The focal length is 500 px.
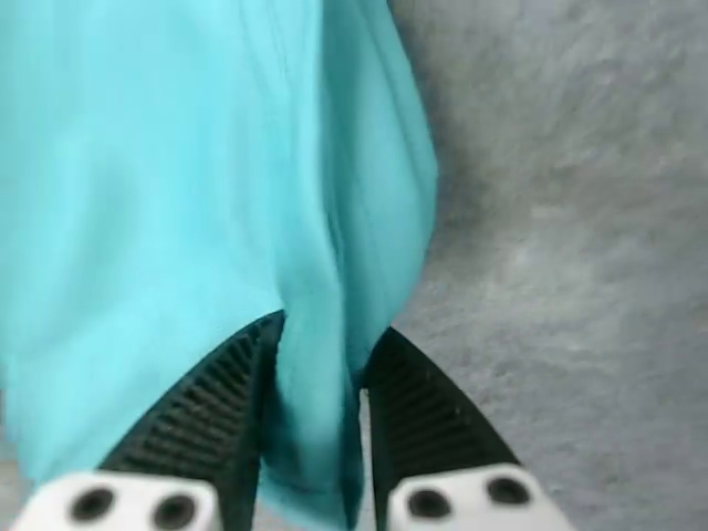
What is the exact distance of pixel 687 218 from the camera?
0.484 ft

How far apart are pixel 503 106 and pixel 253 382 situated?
99 mm

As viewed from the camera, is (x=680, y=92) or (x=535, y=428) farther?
(x=535, y=428)

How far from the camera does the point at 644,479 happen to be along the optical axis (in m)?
0.183

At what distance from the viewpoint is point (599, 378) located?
16.9 centimetres

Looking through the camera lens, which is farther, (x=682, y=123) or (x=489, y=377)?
(x=489, y=377)

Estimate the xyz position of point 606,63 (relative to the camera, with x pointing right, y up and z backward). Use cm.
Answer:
(6.9, 5.2, -13.4)

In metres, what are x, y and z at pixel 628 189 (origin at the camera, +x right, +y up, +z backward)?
(0.081, 0.020, -0.146)

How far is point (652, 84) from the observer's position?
0.444ft

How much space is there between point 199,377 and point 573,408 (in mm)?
132

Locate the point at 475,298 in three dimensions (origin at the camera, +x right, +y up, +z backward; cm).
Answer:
(4.1, -1.3, -16.3)

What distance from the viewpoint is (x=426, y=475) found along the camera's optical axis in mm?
82

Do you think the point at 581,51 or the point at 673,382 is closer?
the point at 581,51

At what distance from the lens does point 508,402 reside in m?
0.176

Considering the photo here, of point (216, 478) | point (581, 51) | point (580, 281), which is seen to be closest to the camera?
point (216, 478)

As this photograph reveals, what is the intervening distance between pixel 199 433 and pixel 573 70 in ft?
0.420

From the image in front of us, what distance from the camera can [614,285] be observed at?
0.516ft

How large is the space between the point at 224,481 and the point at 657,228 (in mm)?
138

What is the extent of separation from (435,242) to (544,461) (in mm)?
94

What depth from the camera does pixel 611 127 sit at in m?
0.140

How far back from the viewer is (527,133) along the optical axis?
0.142 meters

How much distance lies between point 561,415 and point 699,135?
0.323 feet

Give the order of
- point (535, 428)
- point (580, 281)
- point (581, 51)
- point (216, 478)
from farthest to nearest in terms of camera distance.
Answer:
1. point (535, 428)
2. point (580, 281)
3. point (581, 51)
4. point (216, 478)
